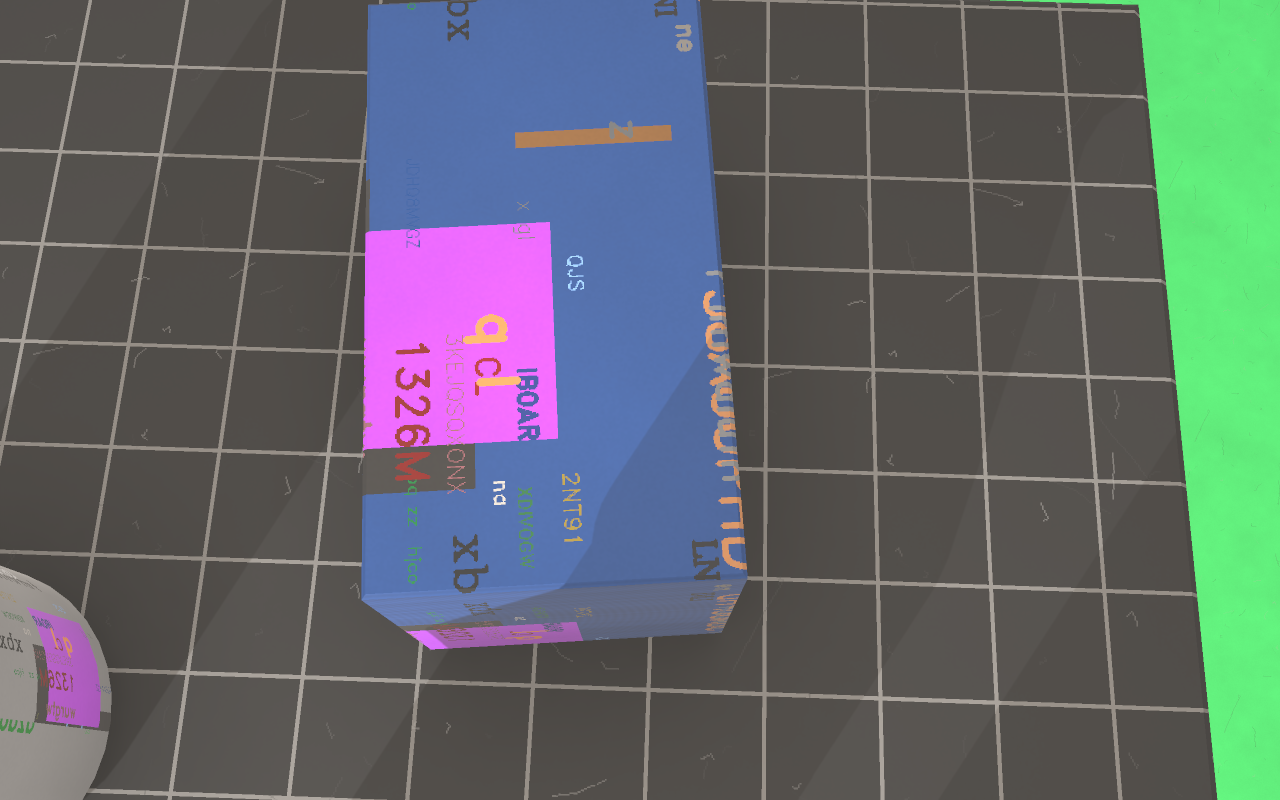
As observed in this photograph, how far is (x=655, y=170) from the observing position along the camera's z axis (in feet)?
0.745

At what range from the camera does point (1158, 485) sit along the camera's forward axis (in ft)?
0.932

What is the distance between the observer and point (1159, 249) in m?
0.302

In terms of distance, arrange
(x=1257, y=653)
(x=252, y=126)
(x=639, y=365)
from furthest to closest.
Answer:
(x=1257, y=653) → (x=252, y=126) → (x=639, y=365)

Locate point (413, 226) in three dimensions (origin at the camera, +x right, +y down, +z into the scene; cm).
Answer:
(-4.1, -3.1, 22.4)

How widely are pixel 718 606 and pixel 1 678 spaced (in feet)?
0.419

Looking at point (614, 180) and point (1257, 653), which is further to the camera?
point (1257, 653)

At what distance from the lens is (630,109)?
231mm

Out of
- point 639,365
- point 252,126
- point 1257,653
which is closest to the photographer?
point 639,365

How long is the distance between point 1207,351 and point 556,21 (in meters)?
0.977

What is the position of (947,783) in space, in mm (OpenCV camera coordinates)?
(65, 81, 264)

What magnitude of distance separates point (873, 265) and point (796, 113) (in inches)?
1.76

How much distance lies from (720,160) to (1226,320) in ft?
3.001

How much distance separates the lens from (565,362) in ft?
0.709

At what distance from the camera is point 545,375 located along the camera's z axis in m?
0.215

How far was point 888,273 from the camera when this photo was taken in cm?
30.0

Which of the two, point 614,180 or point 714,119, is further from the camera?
point 714,119

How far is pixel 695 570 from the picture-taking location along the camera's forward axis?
0.205 m

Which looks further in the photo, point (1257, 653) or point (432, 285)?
point (1257, 653)

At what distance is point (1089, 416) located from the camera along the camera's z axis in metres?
0.289

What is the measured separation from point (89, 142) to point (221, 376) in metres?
0.073

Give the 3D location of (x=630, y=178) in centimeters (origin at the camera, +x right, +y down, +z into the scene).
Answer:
(-0.2, -4.0, 22.7)

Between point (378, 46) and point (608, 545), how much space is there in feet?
0.344
